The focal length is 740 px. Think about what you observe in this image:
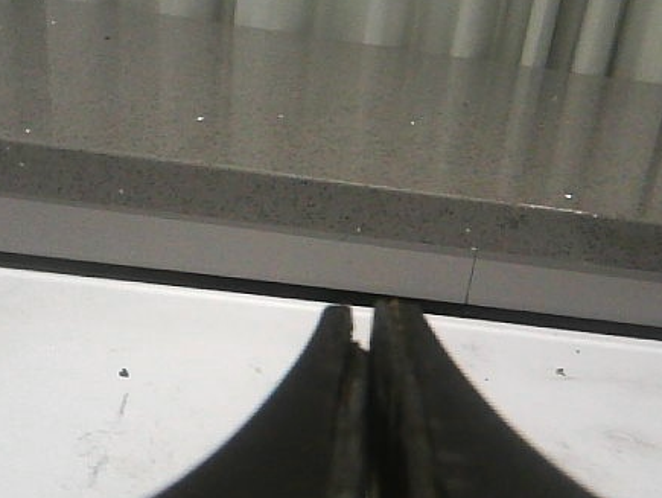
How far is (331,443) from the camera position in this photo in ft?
0.253

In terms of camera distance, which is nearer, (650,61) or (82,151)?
(82,151)

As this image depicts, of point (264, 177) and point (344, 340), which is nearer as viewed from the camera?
point (344, 340)

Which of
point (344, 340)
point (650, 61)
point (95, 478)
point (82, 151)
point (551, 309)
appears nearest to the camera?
point (344, 340)

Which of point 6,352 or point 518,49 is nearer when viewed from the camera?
point 6,352

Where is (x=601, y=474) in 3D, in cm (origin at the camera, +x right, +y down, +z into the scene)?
(14.8, 12.3, 41.4)

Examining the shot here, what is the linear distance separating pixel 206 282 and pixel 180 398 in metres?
0.138

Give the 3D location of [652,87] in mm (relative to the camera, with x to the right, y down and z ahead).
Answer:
(477, -239, 1074)

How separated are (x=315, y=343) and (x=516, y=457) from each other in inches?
1.59

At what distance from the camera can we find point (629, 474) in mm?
416

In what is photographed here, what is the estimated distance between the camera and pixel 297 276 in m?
0.555

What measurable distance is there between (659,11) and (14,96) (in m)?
0.903

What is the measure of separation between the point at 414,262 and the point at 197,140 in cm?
18.7

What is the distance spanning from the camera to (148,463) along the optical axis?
386mm

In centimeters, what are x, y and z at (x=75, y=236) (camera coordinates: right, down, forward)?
(-18.1, -0.9, 54.6)

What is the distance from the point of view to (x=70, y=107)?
0.603m

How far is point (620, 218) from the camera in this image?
1.701 feet

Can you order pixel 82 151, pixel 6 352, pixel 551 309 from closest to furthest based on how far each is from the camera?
pixel 6 352
pixel 82 151
pixel 551 309

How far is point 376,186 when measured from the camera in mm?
521

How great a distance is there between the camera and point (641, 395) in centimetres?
49.0

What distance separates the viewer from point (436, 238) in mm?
533

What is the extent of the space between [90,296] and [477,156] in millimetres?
319

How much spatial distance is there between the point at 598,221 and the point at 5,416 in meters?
0.389
